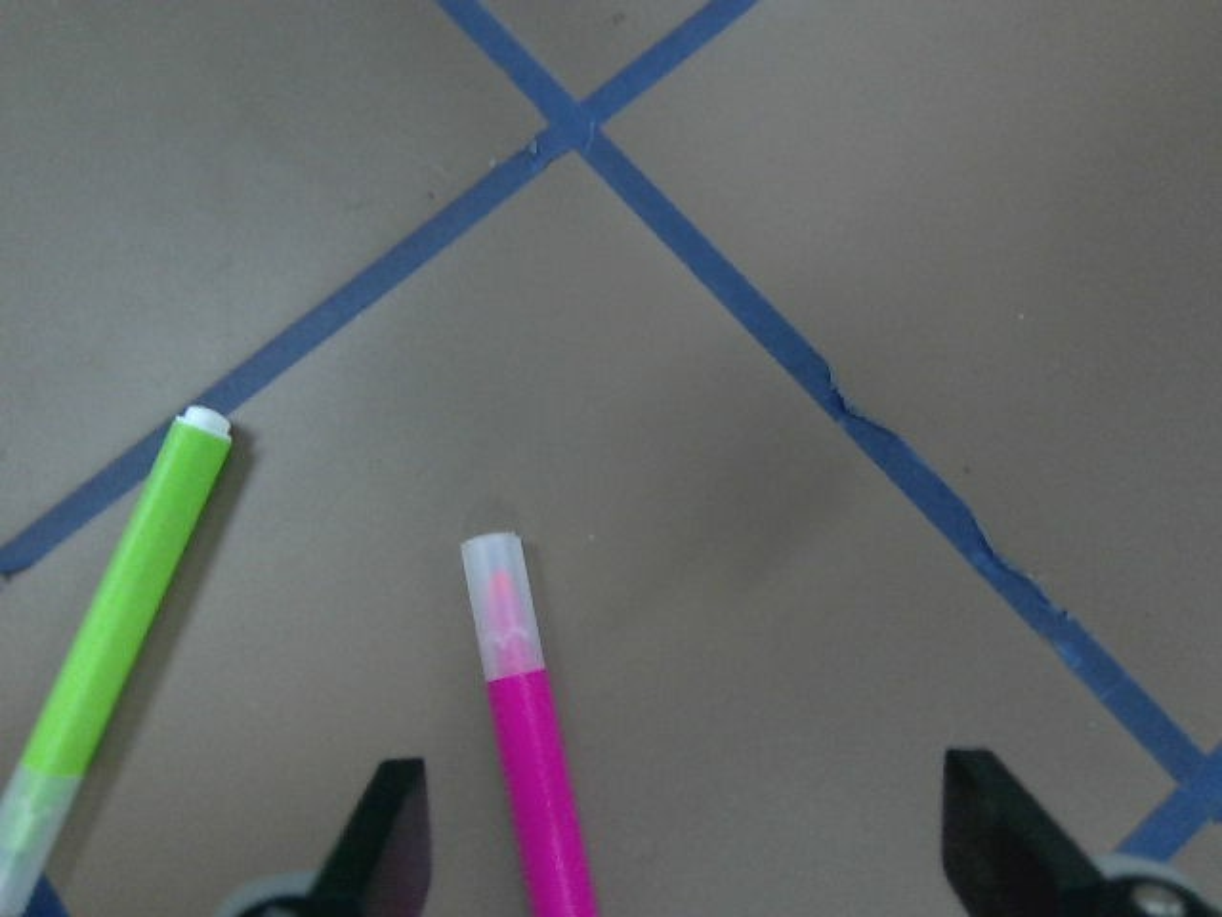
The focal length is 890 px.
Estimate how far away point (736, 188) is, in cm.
25.3
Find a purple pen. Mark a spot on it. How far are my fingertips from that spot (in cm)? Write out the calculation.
Where the fingertips would meet: at (680, 778), depth: about 16.0 cm
Purple pen: at (510, 650), depth: about 21.6 cm
Forward = object depth - fingertip depth = 21.6 - 16.0 = 5.6 cm
Right of the fingertips: about -3.7 cm
Down from the fingertips: about -1.1 cm
Straight-line distance = sqrt(forward^2 + right^2 + down^2) = sqrt(5.6^2 + (-3.7)^2 + (-1.1)^2) = 6.8 cm
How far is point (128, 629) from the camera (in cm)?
22.6
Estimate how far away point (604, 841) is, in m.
0.217
